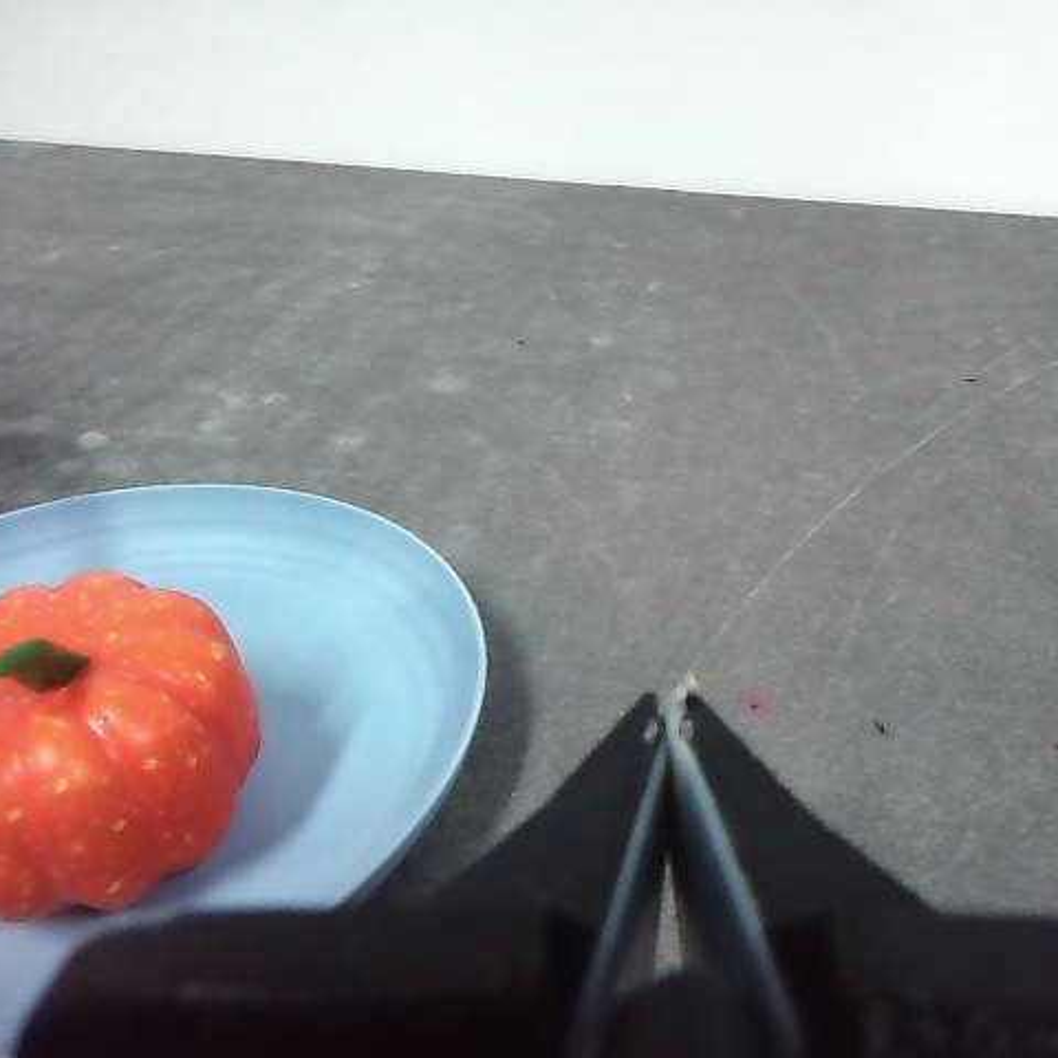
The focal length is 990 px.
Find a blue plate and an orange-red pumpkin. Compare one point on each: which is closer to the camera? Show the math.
Blue plate: at (369, 640), depth ≈ 30.5 cm
Orange-red pumpkin: at (87, 743), depth ≈ 20.1 cm
Comparison: 20.1 < 30.5
Closer: orange-red pumpkin
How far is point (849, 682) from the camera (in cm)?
30.6
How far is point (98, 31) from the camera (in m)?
0.722
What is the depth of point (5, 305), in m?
0.509
